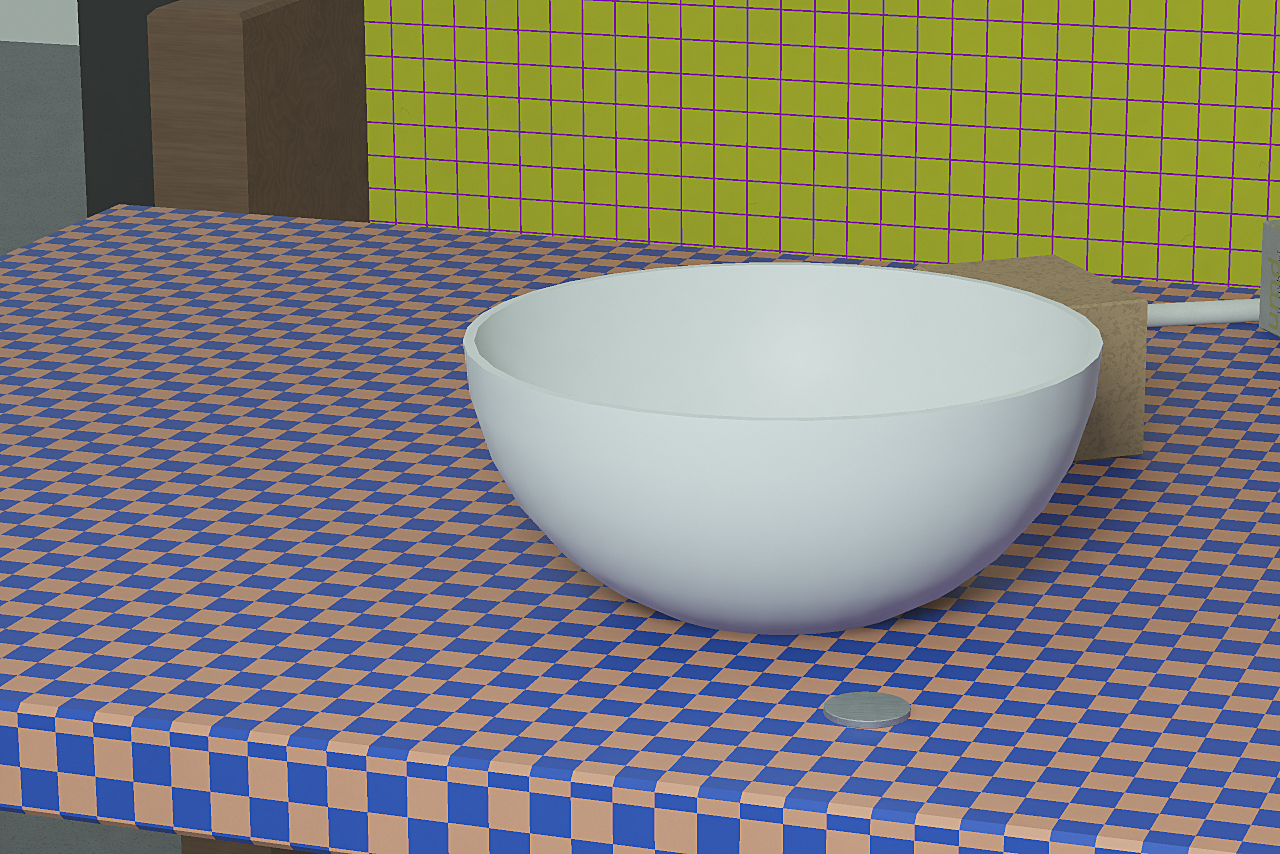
measured depth of the coin at (867,710): 36.5 in
the bowl at (782,483) to the coin at (867,710) dist: 2.4 in
closer to camera (the bowl at (782,483) vs the surface at (745,316)): The bowl at (782,483)
far object the surface at (37,64) vs the surface at (940,3): The surface at (37,64)
distance camera to the surface at (801,298): 42.7 in
more remote of the surface at (531,102) and the surface at (576,502): The surface at (531,102)
